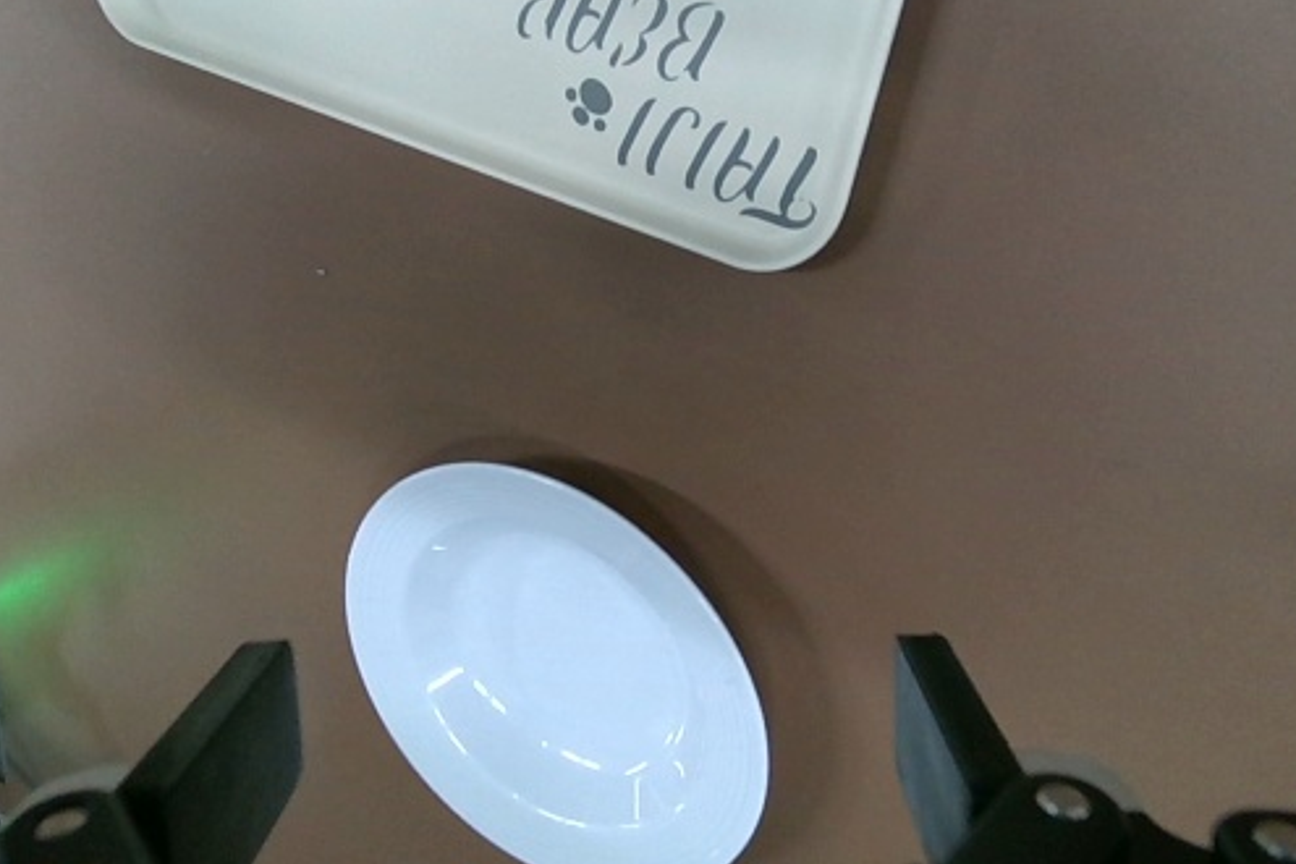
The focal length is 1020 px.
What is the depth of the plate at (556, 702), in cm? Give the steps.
Real span ≈ 21.8 cm
Edge pixels: (378, 501), (735, 858)
Span in pixels = √((735 − 378)² + (858 − 501)²) = 505 px
Distance from the camera = focal length × real span ÷ span in pixels = 1020 × 21.8 ÷ 505 = 44.0 cm
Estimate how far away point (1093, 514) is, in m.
0.347
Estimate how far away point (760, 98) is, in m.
0.354
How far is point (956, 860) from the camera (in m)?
0.092
